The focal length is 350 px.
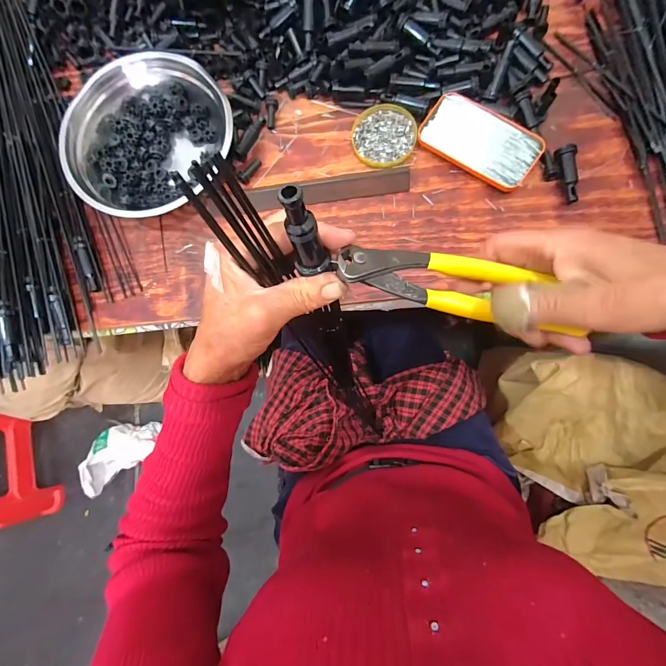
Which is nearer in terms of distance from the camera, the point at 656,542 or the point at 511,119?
the point at 511,119

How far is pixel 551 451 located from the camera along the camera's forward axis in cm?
69.5

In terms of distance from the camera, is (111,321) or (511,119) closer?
(511,119)

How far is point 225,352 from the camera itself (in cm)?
24.1

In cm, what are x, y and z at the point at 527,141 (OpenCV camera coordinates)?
(24.3, -23.9, 44.2)

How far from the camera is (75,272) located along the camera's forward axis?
0.491 meters

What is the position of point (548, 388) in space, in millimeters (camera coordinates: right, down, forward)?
(388, 99, 637)

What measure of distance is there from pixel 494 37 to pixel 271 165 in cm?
33.8

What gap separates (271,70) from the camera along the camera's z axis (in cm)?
50.1

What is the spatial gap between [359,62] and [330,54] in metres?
0.046

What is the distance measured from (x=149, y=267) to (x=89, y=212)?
11.9 cm

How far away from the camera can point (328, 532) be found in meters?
0.310

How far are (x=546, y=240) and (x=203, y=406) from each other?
26.0 centimetres

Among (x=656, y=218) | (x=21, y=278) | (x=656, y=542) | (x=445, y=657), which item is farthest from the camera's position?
(x=656, y=542)

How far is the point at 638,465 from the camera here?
61.2cm

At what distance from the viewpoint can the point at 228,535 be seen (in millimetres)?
1243

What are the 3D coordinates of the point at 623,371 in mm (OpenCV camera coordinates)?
(480, 63, 584)

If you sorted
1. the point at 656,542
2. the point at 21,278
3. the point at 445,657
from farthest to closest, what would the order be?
the point at 656,542, the point at 21,278, the point at 445,657

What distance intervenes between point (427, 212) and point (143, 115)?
419 millimetres

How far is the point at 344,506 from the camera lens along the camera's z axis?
380 mm

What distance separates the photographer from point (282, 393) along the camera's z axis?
0.622 meters

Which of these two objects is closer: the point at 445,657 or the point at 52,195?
the point at 445,657

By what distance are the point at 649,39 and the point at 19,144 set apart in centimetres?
82.7
